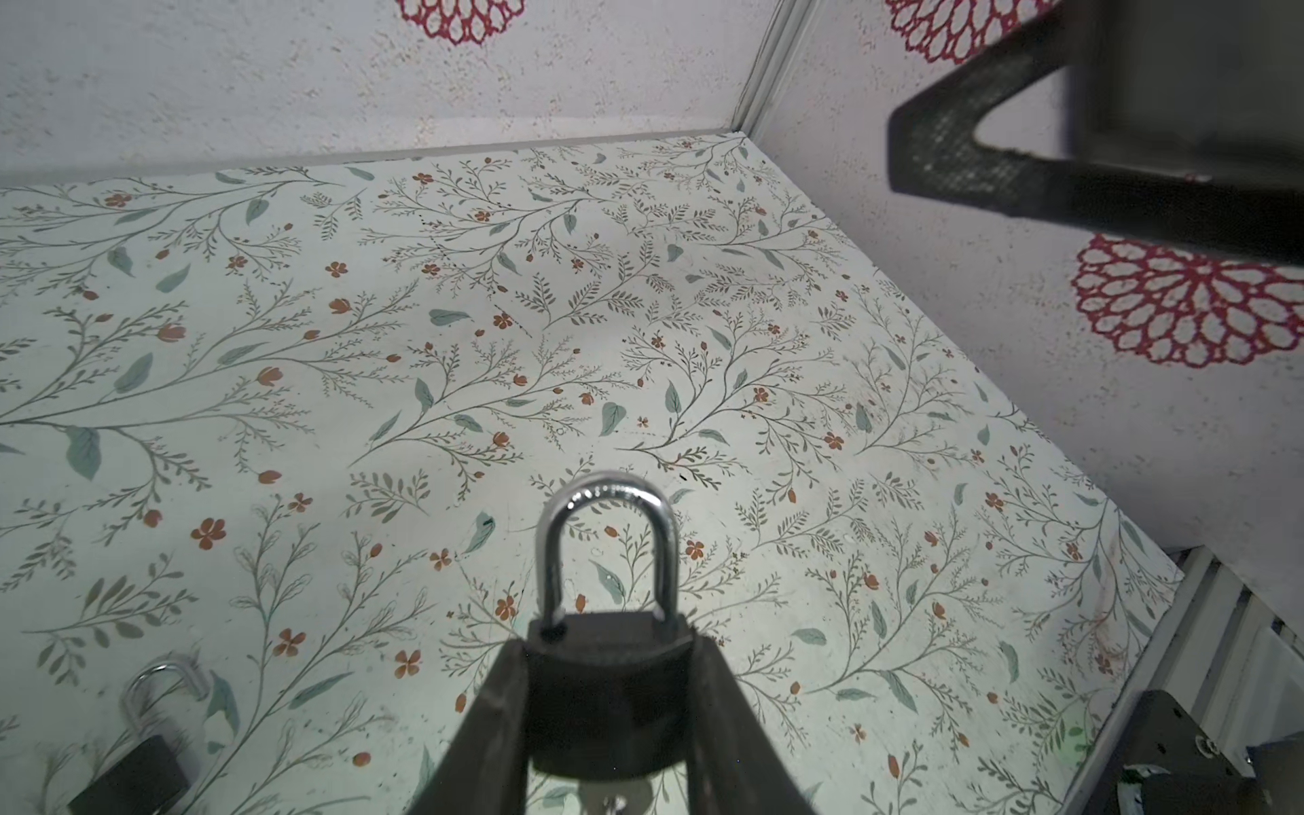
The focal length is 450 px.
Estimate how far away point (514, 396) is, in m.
0.362
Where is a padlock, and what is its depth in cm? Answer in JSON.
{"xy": [608, 663], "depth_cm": 8.4}
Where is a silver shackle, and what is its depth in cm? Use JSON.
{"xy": [595, 487], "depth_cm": 9.0}
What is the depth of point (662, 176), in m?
0.588
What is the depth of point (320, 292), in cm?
37.0
